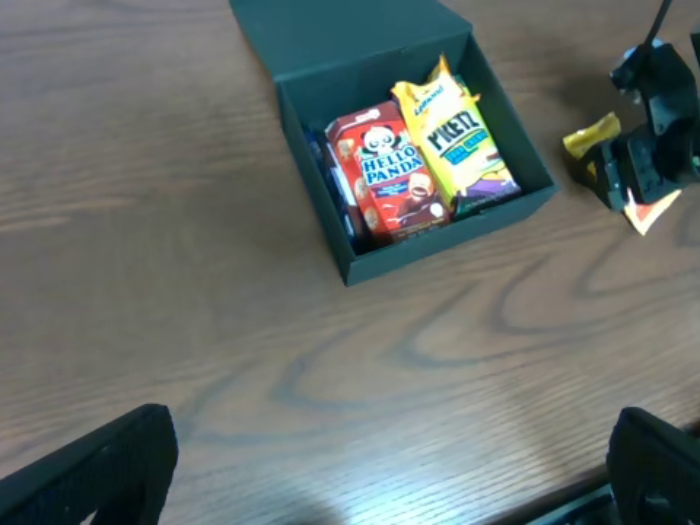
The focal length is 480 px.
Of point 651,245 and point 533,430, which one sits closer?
point 533,430

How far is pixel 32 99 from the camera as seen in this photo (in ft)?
1.63

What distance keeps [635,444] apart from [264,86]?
0.50 m

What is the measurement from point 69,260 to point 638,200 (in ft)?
1.70

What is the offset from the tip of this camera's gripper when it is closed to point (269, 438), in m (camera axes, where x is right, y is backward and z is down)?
(-0.075, -0.316, 0.116)

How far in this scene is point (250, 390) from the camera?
42.1 cm

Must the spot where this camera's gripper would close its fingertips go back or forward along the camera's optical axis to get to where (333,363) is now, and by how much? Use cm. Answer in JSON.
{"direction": "forward", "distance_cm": 33.6}

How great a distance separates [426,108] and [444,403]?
275 mm

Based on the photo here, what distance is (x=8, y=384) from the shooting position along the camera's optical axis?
1.367 feet

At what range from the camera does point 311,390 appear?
423mm

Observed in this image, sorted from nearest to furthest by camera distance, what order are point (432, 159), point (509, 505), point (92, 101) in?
point (509, 505) < point (432, 159) < point (92, 101)

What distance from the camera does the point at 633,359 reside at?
0.44 meters

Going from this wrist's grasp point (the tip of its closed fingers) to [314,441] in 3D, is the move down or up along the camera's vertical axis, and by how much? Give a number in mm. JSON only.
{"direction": "down", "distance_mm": 120}

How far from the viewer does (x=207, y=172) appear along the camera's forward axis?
480 mm

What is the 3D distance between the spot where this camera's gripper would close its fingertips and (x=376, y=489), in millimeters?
346

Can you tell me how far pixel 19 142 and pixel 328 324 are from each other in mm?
349

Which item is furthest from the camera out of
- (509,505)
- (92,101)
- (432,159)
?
(92,101)

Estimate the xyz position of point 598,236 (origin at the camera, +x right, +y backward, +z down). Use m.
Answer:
(0.262, -0.477, -0.027)

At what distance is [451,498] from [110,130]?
47.5 cm

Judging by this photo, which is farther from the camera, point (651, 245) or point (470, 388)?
point (651, 245)

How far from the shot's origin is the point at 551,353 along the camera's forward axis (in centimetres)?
44.0

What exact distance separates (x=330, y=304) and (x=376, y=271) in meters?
0.05

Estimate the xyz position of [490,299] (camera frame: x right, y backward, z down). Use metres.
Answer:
(0.138, -0.454, 0.036)

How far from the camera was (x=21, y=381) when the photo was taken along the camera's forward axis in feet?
1.37

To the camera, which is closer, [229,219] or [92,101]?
[229,219]

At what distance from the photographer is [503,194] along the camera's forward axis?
44.8cm

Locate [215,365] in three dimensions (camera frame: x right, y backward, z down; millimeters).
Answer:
(-118, -427, 90)
